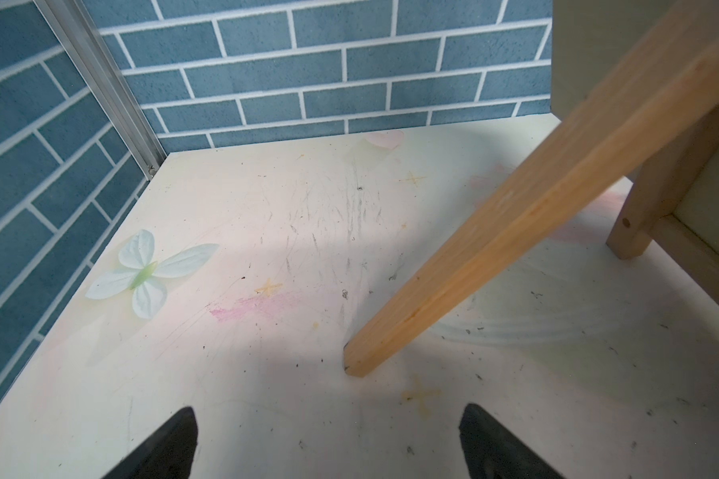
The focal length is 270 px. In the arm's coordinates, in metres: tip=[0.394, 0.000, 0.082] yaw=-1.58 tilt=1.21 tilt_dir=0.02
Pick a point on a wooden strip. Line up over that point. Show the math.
Wooden strip: pixel (543, 190)
Where the gripper would land: (338, 447)
Gap right in the picture ≈ 0.067 m
Gap up in the picture ≈ 0.038 m
Picture right, in the arm's axes = (cos(yaw), sin(yaw)) = (cos(-1.58), sin(-1.58)) = (-0.009, -1.000)
Picture up, in the arm's axes = (-sin(yaw), cos(yaw)) = (1.000, -0.009)
Move = gap right × picture right + gap up × picture up = 0.067 × (-0.009, -1.000) + 0.038 × (1.000, -0.009) = (0.037, -0.067) m
New position = tip + move = (0.394, 0.000) + (0.037, -0.067) = (0.431, -0.067) m
Length of the move = √(0.037² + (-0.067)²) = 0.077 m
Lined up to begin with (within 0.02 m)? 0.077 ≥ 0.02, so no
